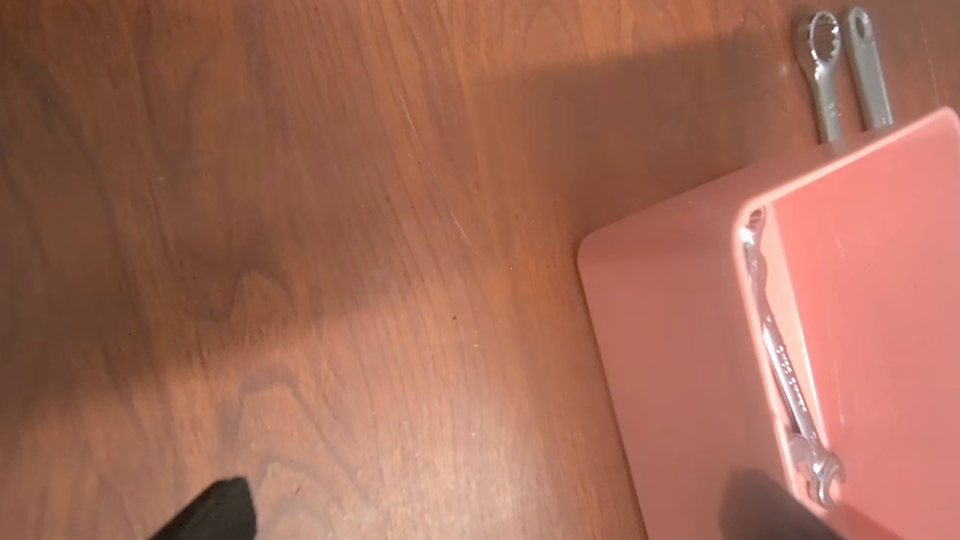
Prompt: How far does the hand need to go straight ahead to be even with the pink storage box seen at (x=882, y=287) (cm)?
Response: 13.8 cm

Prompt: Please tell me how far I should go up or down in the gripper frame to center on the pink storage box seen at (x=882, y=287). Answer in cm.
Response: 6.0 cm down

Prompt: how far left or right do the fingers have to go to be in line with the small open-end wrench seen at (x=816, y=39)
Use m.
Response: 0.195 m to the right

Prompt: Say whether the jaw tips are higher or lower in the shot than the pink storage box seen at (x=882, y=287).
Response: lower

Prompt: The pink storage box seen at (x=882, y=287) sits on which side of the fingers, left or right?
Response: right

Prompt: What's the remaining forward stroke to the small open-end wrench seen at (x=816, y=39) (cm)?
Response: 25.1 cm

